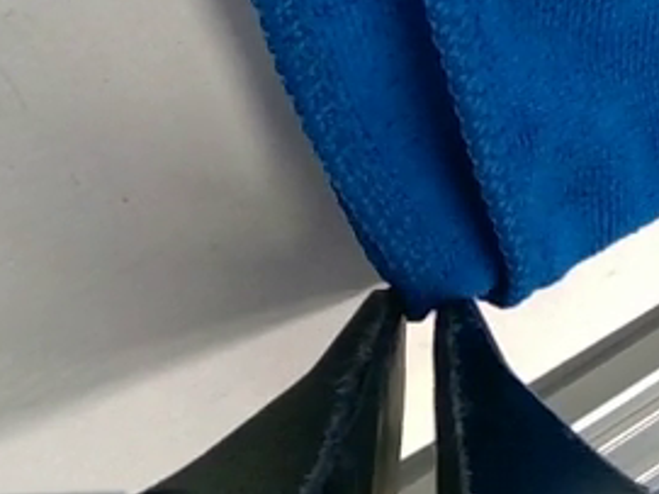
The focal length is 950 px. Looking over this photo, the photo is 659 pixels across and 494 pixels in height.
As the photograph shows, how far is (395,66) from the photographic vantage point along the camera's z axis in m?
0.119

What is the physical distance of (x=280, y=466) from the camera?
8.5 centimetres

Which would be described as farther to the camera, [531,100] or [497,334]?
[497,334]

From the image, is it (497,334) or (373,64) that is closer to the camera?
(373,64)

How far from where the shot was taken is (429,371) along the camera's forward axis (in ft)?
0.357

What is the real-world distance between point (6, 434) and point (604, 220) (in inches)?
3.77

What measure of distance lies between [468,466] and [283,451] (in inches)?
0.67

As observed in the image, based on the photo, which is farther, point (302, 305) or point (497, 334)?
point (497, 334)

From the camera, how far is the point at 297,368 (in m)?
0.166

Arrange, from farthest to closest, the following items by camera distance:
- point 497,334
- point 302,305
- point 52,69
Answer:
point 497,334 → point 302,305 → point 52,69

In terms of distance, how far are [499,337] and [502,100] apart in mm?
68

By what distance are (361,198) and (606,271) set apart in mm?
75

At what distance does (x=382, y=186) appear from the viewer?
0.425 ft

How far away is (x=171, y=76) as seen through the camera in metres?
0.117

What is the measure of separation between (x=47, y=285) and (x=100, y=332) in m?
0.013

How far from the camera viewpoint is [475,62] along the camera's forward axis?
12.0cm

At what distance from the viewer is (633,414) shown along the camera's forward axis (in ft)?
0.742

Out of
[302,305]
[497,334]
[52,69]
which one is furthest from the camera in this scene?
[497,334]

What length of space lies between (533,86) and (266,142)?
0.124ft

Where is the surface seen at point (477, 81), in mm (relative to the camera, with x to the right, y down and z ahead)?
(19, -22, 122)

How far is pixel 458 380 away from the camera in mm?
104

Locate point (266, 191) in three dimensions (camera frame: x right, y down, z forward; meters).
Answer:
(-0.009, -0.008, 0.136)

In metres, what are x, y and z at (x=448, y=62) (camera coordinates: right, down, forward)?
(0.015, -0.024, 0.119)
